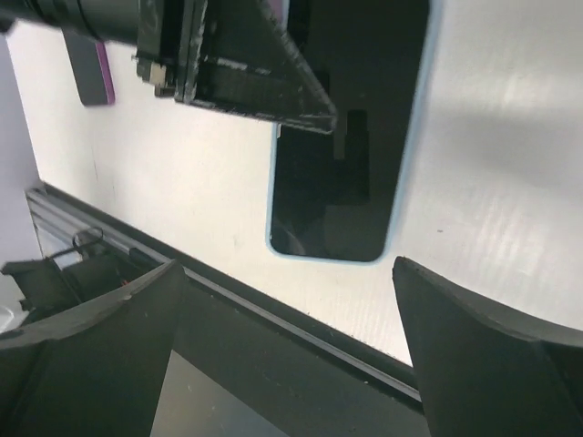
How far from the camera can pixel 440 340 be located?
0.339ft

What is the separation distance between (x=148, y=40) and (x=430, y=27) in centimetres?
14.9

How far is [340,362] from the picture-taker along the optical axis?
31.7 cm

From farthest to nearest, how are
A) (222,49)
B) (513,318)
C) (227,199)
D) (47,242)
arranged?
(47,242) → (227,199) → (222,49) → (513,318)

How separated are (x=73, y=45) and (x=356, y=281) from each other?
417mm

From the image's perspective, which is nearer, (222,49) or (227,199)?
(222,49)

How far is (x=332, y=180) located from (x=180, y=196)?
205mm

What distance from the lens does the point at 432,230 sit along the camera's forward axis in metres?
0.232

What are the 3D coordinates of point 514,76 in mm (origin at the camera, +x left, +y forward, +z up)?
(-114, 181, 76)

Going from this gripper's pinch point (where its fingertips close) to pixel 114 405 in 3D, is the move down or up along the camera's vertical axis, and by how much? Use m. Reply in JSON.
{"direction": "down", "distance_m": 0.029}

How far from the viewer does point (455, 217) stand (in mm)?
220

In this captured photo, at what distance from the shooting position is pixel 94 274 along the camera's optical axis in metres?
0.478

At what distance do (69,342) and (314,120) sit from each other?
0.163m

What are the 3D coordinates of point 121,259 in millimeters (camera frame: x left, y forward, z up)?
(243, 502, -51)

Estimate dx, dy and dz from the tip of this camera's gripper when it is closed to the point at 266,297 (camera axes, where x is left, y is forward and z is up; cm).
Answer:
(2.4, 20.1, -5.5)

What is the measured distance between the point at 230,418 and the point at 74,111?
454 mm

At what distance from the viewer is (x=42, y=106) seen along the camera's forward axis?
52.6 centimetres

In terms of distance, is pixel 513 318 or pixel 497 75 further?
pixel 497 75

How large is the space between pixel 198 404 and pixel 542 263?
47.1 centimetres

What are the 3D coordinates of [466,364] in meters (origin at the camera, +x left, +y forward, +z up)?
(-0.044, 0.088, -0.035)

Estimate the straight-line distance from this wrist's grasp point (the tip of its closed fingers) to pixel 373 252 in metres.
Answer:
0.105

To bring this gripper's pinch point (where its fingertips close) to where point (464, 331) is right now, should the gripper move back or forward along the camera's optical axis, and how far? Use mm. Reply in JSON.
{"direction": "back", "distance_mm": 60}

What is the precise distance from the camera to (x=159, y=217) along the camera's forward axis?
0.420 meters

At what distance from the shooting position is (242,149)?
30.8 centimetres

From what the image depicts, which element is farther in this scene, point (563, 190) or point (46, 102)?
point (46, 102)

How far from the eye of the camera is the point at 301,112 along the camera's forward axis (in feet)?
0.647

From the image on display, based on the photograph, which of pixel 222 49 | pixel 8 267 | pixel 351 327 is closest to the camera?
pixel 222 49
